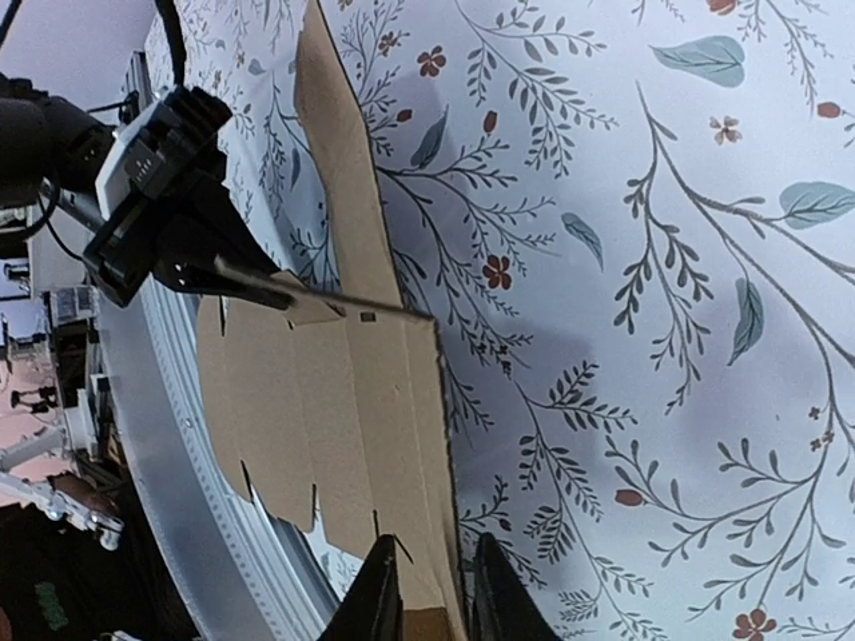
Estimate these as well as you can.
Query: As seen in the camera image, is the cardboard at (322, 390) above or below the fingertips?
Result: above
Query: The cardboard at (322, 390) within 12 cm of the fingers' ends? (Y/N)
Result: N
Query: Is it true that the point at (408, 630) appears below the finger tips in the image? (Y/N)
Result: Y
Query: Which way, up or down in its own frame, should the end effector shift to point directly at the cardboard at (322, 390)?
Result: down
